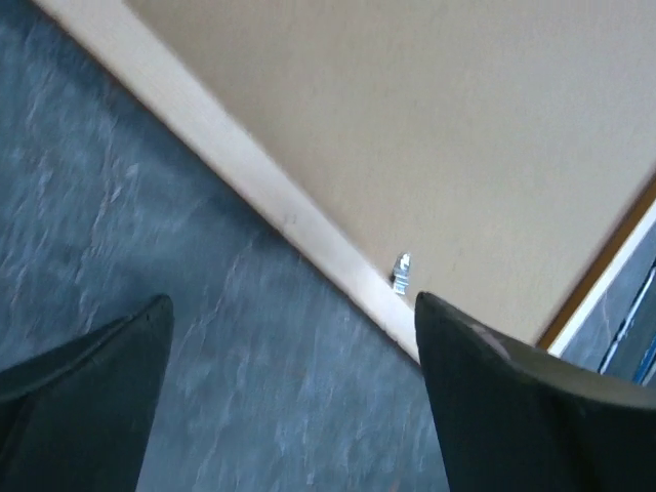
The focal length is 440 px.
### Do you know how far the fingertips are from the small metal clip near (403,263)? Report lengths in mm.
64 millimetres

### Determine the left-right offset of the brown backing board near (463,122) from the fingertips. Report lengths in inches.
3 inches right

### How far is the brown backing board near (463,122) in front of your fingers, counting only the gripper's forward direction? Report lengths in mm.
78 millimetres

